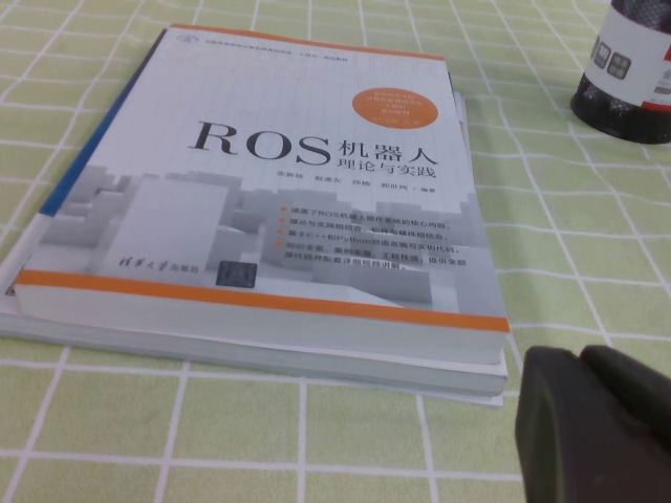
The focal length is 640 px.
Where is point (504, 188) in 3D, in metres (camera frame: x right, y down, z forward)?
(0.099, -0.041, 0.380)

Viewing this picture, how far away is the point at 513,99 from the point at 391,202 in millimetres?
215

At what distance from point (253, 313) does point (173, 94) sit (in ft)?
0.600

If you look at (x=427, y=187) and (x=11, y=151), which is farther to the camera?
(x=11, y=151)

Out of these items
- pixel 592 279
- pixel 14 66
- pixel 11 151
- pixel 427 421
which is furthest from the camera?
pixel 14 66

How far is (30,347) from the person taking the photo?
0.272 m

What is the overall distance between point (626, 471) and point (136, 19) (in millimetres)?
554

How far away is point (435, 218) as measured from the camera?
29.9 centimetres

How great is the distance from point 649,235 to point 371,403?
0.195m

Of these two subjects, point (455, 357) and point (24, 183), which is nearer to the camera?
point (455, 357)

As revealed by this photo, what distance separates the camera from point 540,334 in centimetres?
28.9

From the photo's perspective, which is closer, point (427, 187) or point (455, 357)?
point (455, 357)

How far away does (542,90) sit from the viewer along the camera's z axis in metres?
0.486

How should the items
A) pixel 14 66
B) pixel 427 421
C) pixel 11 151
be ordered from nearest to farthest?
1. pixel 427 421
2. pixel 11 151
3. pixel 14 66

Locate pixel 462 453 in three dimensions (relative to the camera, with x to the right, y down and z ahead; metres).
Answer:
(0.047, 0.073, 0.239)

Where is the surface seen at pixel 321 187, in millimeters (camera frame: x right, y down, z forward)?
(-8, -35, 314)

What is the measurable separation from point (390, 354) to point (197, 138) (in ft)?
0.540

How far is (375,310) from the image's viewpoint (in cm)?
25.0

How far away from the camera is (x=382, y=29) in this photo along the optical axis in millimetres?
556

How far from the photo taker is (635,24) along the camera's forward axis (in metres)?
0.398

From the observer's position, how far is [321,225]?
29.0cm

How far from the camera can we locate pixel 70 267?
0.859 feet

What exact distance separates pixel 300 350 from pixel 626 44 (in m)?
0.302
